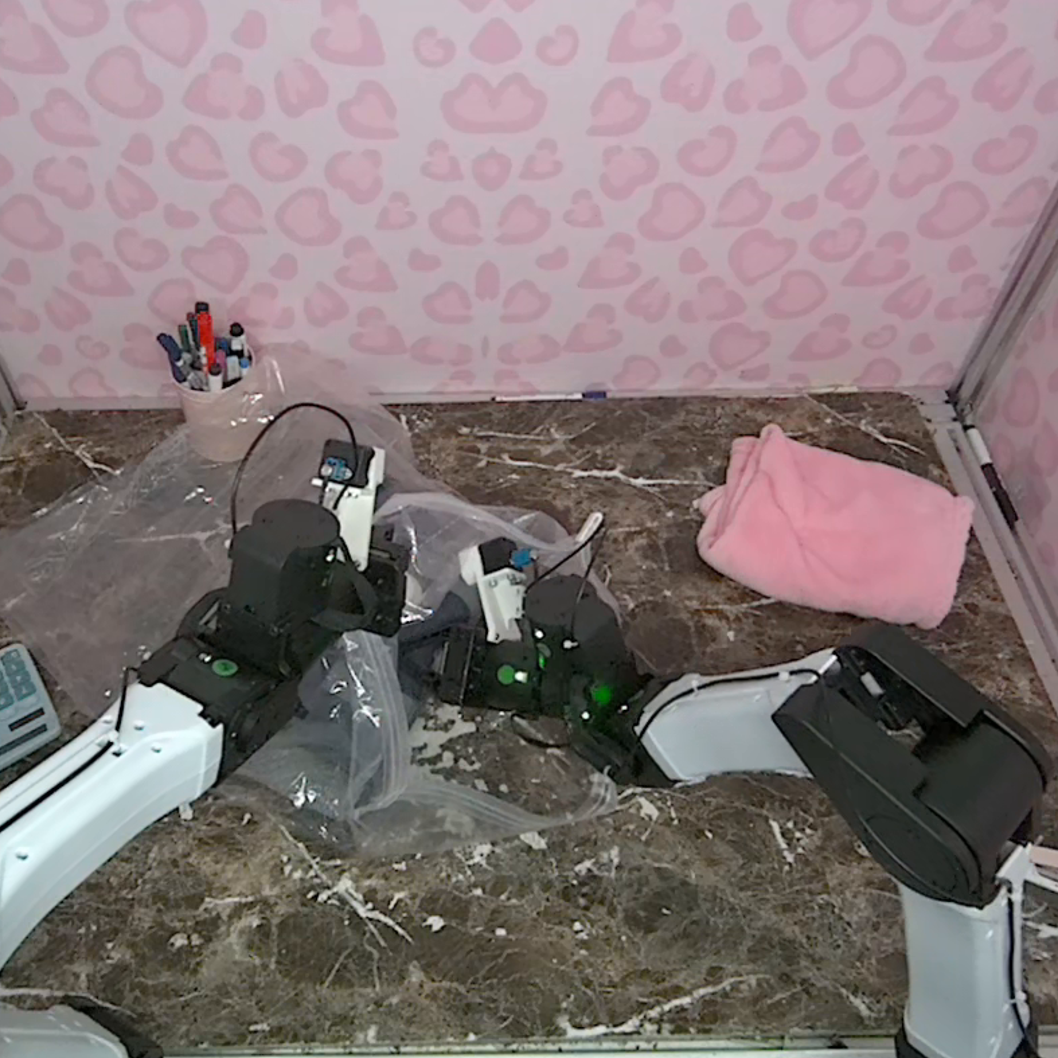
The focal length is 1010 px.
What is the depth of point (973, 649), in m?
1.012
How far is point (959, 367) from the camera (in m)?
1.249
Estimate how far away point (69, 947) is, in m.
0.836
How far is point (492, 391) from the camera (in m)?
1.261
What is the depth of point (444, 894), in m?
0.860
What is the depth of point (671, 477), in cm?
115.7
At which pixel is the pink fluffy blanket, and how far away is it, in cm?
(811, 526), 106.2 cm
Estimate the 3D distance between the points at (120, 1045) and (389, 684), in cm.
30.1
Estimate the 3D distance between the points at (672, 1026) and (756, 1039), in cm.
6.7
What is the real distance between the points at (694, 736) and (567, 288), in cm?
60.8
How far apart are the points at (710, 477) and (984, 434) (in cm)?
37.9
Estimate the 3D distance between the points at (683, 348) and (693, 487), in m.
0.189
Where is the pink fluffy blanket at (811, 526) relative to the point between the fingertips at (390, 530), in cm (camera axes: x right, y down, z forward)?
43.4, 0.6, 22.1
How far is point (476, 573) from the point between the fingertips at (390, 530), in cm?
9.2
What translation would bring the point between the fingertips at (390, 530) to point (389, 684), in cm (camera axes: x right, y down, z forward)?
0.1, 12.0, -4.5
